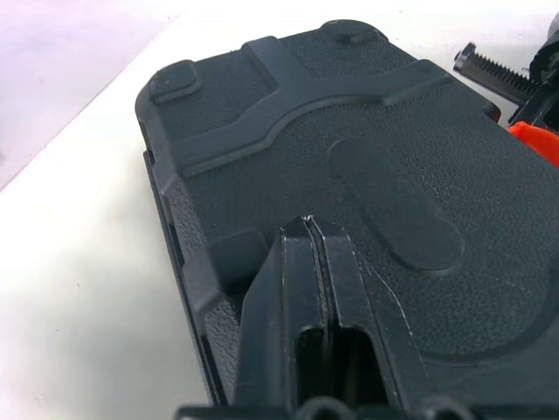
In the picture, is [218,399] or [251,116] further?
[251,116]

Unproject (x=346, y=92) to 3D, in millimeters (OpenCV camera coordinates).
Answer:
(28, -50, 145)

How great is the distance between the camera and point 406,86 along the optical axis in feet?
0.48

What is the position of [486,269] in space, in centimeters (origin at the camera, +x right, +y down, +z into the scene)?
(6.0, 1.7, 9.9)

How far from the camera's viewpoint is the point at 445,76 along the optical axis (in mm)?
155

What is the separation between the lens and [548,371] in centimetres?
8.3

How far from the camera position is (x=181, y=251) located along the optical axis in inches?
5.03

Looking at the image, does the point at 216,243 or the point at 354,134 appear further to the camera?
the point at 354,134

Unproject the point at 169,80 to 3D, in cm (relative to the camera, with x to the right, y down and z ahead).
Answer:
(-5.0, -5.9, 15.6)

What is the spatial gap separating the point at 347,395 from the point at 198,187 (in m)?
0.08

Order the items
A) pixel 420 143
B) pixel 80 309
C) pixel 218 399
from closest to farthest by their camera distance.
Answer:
pixel 218 399, pixel 420 143, pixel 80 309

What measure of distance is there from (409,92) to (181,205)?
104 mm

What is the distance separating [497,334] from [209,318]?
0.253 feet

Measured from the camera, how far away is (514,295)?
95 millimetres

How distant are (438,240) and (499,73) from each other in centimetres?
13.8

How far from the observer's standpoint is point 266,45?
0.17 m

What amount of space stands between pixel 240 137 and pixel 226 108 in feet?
0.07

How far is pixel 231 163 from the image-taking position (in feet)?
0.42

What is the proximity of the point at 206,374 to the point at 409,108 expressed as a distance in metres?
0.12

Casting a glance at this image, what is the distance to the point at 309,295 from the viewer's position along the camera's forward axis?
63mm

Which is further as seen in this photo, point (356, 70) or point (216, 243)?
point (356, 70)

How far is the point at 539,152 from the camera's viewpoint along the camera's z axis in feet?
0.44

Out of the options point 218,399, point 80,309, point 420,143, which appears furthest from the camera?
point 80,309
